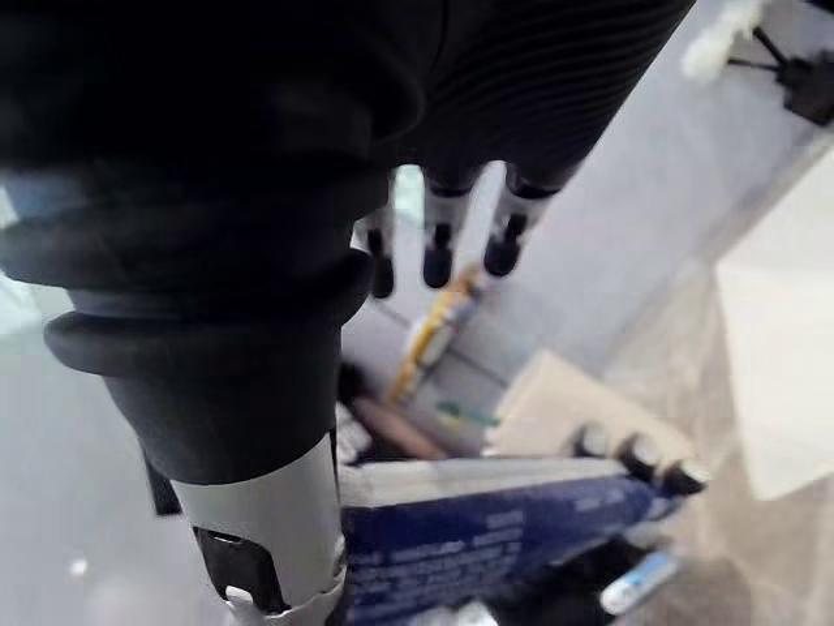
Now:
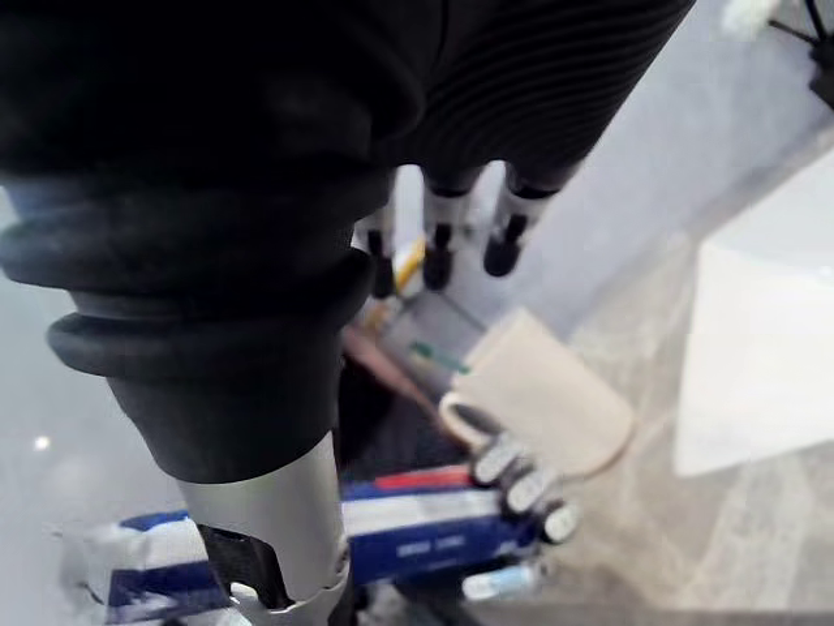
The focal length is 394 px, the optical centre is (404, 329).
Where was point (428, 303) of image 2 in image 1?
[448, 367]
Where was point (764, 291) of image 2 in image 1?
[793, 301]
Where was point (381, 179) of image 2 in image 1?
on the gripper
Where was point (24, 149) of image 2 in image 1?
on the gripper
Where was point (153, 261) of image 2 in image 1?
on the gripper
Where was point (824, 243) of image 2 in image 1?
out of view
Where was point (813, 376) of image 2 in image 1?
out of view
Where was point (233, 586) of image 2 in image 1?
on the gripper
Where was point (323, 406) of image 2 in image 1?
on the gripper
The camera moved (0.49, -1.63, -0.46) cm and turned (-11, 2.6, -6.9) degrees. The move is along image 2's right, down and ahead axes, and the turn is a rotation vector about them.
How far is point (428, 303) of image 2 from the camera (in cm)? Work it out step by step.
In image 1: (448, 367)
Lens distortion: small
Corrected for the turn = (448, 367) rotated by (11, -2.6, 6.9) degrees = (430, 295)
Shift in y = 295 - 303 = -8 px, too small to triangulate
Depth by eye ≈ 84.3 cm
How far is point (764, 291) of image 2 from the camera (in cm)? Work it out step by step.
In image 1: (793, 301)
Lens distortion: small
Corrected for the turn = (793, 301) rotated by (11, -2.6, 6.9) degrees = (772, 272)
Shift in y = 272 - 291 = -19 px
Pixels from centre = 272 - 329 = -57 px
Depth = (focal length · move down - pixels from centre · move ahead) / shift = (394 · (-1.63) - (-57) · (-0.46)) / (-19) = (-642.22 - 26.22) / (-19) = -668.44 / (-19) = 35.2 cm
